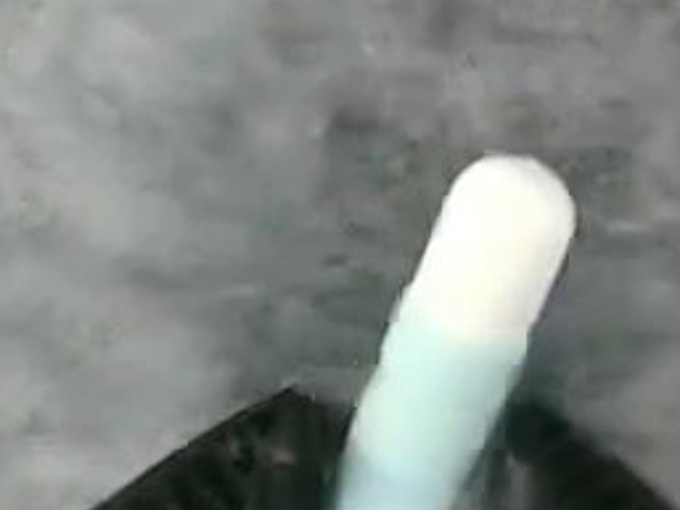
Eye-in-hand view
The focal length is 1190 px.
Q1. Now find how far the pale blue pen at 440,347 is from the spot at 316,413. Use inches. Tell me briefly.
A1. Somewhere around 0.8 inches.

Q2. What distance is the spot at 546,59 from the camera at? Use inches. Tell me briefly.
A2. Approximately 4.0 inches.

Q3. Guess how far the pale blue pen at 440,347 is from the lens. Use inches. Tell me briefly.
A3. That's 4.0 inches.

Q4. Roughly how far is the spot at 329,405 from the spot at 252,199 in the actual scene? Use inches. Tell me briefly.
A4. Straight line: 0.9 inches.

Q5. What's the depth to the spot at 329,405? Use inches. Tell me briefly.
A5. Maybe 4.6 inches.

